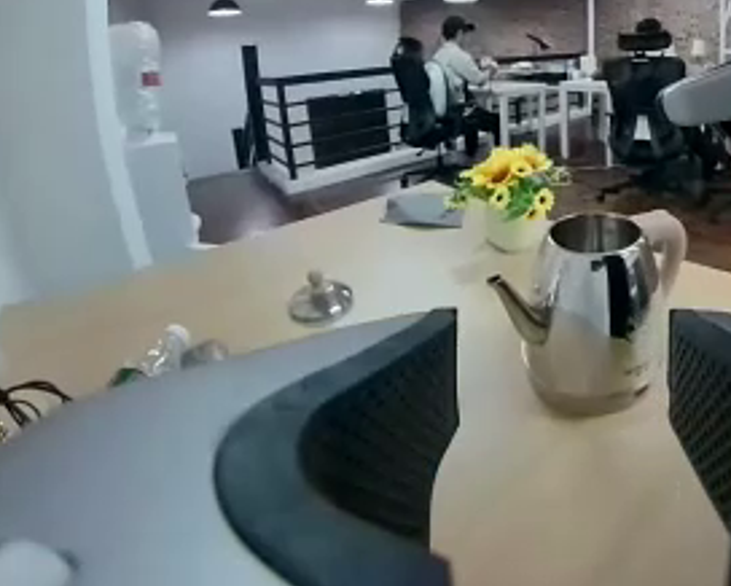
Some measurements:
Camera distance of the point at (219, 73)? I need it in meters. No need to be exact. Reply in plain English.

It's 5.1 m away.

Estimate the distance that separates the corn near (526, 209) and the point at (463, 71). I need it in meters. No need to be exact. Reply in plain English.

I can't spot any corn.

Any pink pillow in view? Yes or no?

No.

Calculate the distance from the point at (616, 173) to the point at (694, 396). I need it in meters. No need to be exact. Reply in plain English.

About 3.5 m apart.

Find a teapot and give the pixel.

(592, 310)

